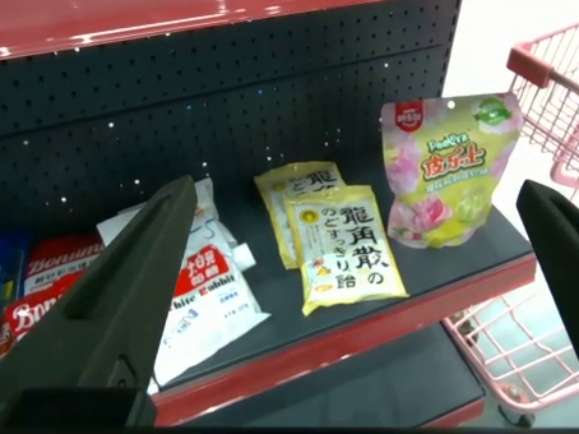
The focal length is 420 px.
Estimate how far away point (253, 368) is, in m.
0.48
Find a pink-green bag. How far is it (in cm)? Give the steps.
Location: (450, 166)
Edge pixels: (386, 175), (506, 167)
Apparent size = sqrt((506 - 386)^2 + (175 - 167)^2) = 120 px
True size: about 15.7 cm
Distance from the camera = focal length * true size / apparent size = 420 * 15.7 / 120 = 55.0 cm
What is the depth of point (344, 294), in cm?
51.3
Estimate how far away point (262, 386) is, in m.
0.49
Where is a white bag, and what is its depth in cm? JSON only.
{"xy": [197, 299], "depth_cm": 49.1}
